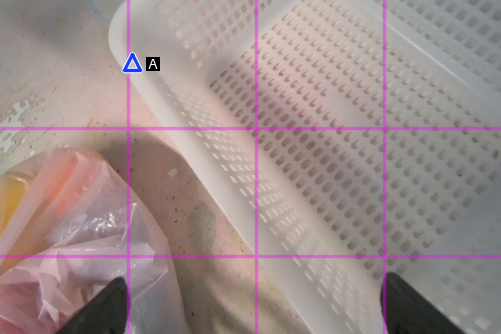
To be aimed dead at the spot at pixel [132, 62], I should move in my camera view up.
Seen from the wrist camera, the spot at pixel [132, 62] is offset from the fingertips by 0.084 meters to the left.
